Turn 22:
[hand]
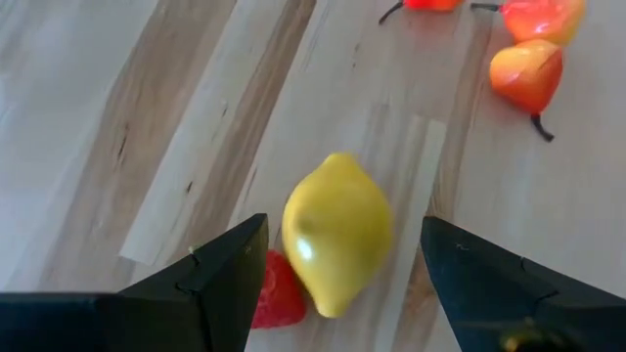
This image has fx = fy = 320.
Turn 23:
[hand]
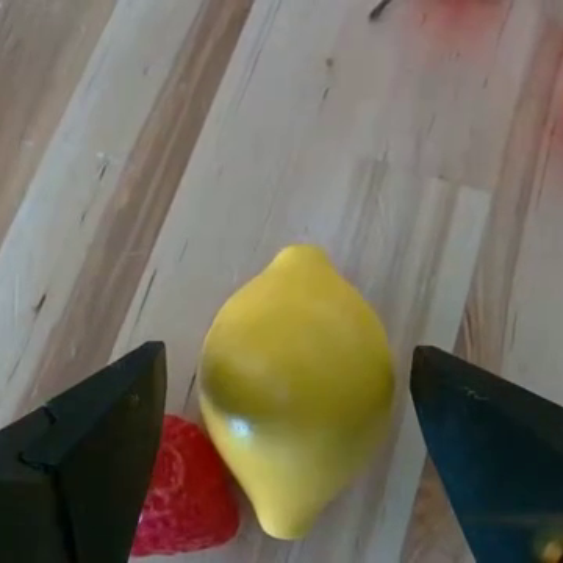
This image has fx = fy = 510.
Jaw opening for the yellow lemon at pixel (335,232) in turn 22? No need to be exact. around 2 inches
